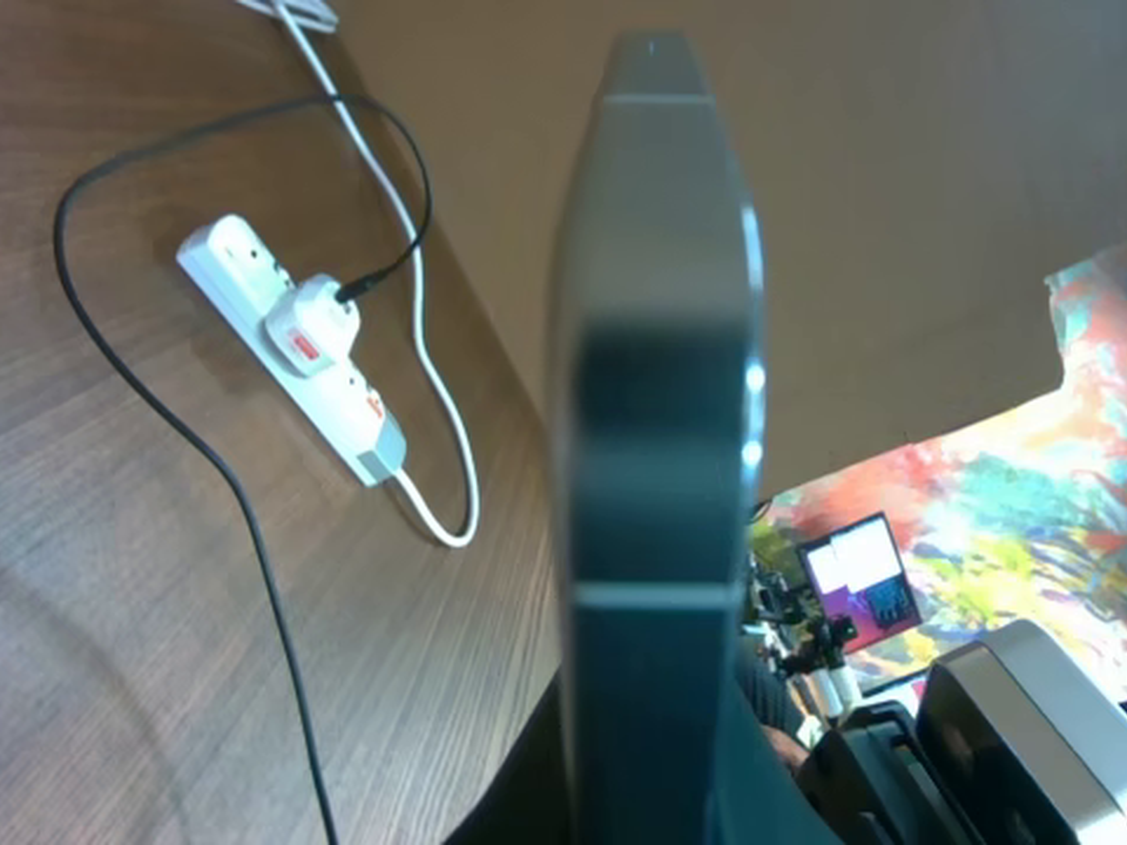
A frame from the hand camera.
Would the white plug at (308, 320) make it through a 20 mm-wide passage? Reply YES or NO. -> NO.
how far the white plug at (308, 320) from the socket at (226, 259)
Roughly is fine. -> About 58 mm.
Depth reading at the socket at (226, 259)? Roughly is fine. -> About 458 mm.
